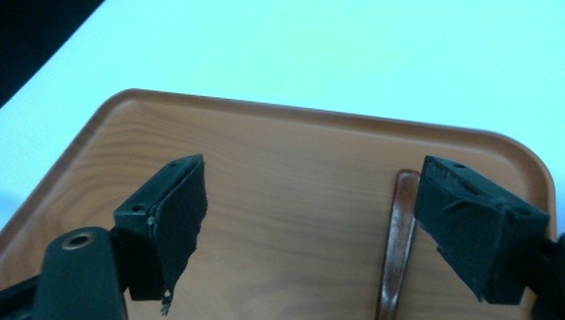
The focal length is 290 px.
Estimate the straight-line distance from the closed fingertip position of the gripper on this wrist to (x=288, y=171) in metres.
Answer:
0.103

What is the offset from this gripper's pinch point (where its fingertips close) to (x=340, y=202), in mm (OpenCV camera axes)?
(30, 21, 80)

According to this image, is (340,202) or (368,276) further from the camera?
(340,202)

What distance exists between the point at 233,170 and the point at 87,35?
387 mm

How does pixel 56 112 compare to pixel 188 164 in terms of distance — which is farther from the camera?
pixel 56 112

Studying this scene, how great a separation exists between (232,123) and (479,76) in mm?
197

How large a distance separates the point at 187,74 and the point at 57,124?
16.7 centimetres

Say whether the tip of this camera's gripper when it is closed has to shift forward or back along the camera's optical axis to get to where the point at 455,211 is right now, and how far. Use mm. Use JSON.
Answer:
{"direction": "back", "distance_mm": 34}

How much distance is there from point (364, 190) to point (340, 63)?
0.418ft

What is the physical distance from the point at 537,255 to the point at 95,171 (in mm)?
314

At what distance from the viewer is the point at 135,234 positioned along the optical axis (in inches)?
2.57

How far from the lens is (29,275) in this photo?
0.231 m

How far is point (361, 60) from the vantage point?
25.5 centimetres

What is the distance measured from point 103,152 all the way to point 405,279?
284 mm

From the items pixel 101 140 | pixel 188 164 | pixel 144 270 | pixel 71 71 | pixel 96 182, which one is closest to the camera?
pixel 144 270

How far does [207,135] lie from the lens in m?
0.257

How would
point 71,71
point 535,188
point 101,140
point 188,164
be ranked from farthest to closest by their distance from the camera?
point 71,71, point 101,140, point 535,188, point 188,164

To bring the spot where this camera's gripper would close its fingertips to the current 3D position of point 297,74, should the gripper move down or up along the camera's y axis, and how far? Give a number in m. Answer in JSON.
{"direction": "up", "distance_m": 0.086}

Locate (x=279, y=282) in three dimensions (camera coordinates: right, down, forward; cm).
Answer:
(-0.2, 7.5, 17.7)

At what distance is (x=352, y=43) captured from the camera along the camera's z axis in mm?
270

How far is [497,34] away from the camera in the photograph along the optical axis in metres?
0.230

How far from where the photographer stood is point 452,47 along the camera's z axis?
0.236 metres

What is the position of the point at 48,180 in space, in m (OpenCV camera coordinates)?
(-0.223, 0.020, 0.275)

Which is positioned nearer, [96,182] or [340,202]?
[340,202]

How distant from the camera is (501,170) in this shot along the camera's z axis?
6.84 inches

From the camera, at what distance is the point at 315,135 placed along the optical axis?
225mm

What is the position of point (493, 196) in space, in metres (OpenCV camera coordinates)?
(0.051, 0.009, 0.069)
